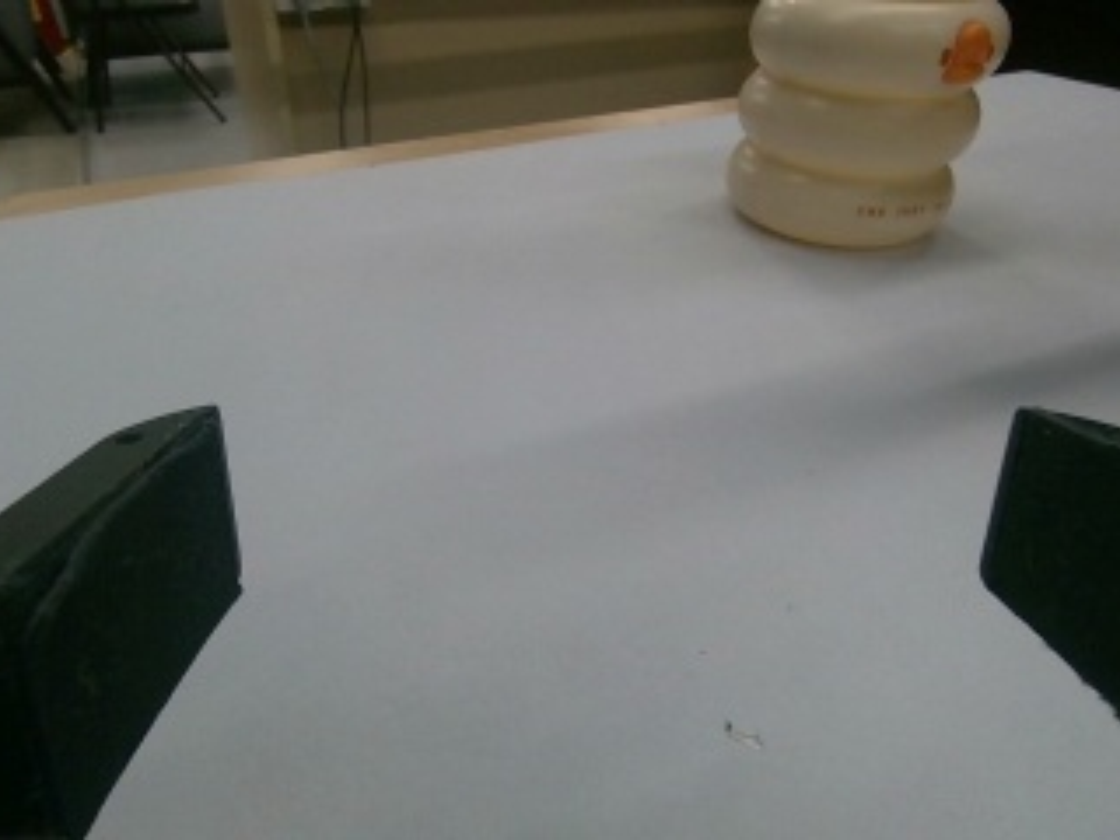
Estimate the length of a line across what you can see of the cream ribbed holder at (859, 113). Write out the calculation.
Actual size ≈ 9.9 cm
Edges: (739, 96), (975, 133)
Apparent size = √((975 − 739)² + (133 − 96)²) = 239 px
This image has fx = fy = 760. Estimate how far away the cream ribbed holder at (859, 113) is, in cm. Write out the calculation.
Distance = focal length × actual size / apparent size = 760 × 9.9 / 239 = 31.5 cm
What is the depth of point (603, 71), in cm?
173.5
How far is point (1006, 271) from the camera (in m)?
0.34
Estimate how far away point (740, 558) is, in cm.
19.6
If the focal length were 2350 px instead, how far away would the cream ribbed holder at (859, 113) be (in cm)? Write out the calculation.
Distance = focal length × actual size / apparent size = 2350 × 9.9 / 239 = 97.3 cm
